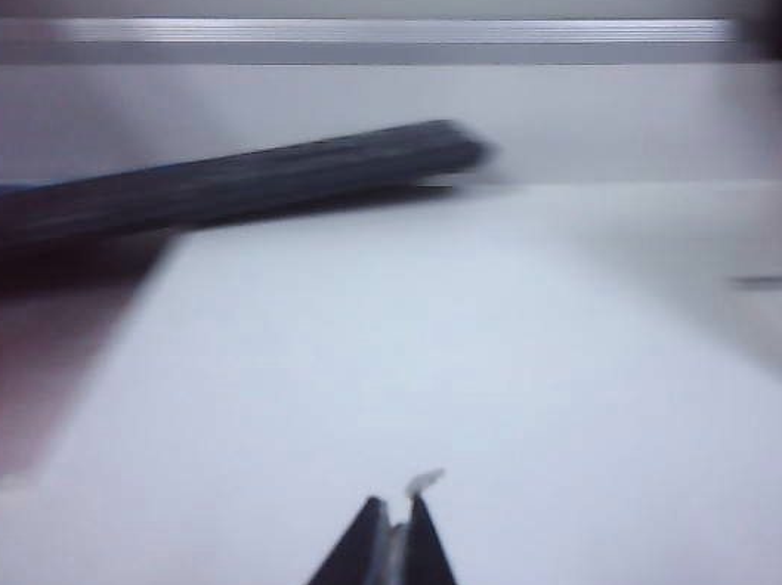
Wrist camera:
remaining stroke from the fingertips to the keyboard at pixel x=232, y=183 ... 34.7 centimeters
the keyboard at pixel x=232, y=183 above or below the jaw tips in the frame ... Above
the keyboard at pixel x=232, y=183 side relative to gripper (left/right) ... Left
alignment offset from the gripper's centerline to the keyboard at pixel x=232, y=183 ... Left: 14.8 centimeters, down: 9.8 centimeters
